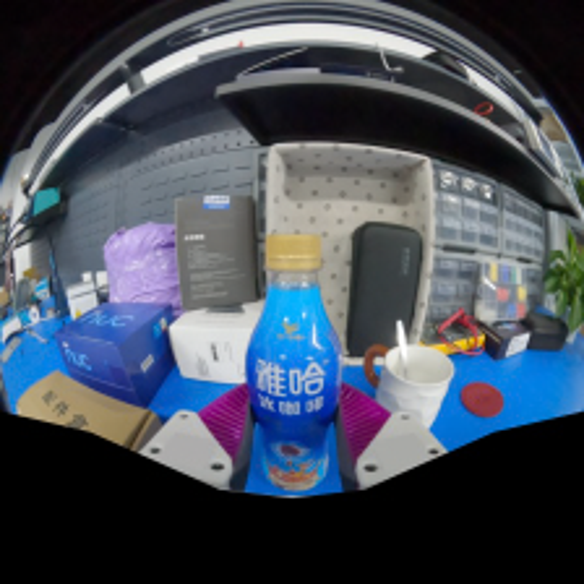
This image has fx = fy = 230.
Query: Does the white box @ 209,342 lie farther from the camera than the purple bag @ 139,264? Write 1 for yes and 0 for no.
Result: 0
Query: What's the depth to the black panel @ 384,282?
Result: ~32.4 cm
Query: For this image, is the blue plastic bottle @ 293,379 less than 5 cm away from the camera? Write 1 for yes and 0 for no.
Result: 0
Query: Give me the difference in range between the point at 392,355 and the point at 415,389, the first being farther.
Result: ~6.0 cm
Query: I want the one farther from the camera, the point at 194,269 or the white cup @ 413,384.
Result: the point at 194,269
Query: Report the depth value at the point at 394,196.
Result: ~35.7 cm
